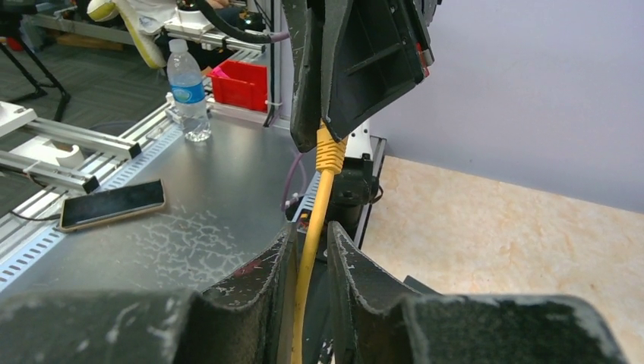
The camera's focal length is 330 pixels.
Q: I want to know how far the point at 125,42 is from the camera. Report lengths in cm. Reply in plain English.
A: The range from the camera to the point at 125,42 is 283.8 centimetres.
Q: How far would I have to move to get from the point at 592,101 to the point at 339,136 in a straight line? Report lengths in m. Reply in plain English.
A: The actual distance between the point at 592,101 and the point at 339,136 is close to 0.739 metres.
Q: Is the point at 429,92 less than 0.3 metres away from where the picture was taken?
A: No
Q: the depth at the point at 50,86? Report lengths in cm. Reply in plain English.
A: The estimated depth of the point at 50,86 from the camera is 242.2 centimetres.
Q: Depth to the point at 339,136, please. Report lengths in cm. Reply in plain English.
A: The z-distance from the camera to the point at 339,136 is 14.1 centimetres.
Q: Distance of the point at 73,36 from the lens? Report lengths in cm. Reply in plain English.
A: From where the picture was taken, the point at 73,36 is about 295.8 centimetres away.
